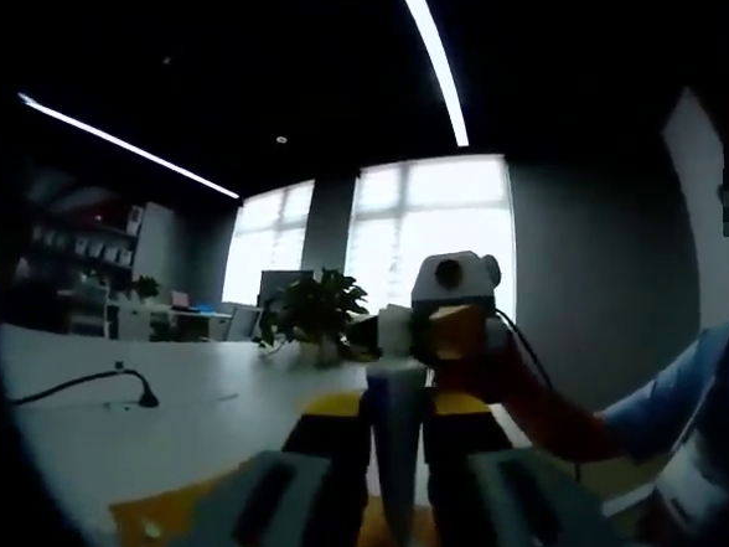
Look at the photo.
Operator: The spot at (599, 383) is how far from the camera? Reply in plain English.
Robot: 145 centimeters or so.
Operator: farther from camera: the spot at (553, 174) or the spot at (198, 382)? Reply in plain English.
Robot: The spot at (553, 174) is further.
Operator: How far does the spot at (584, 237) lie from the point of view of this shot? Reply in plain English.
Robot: 175 centimeters from the camera.
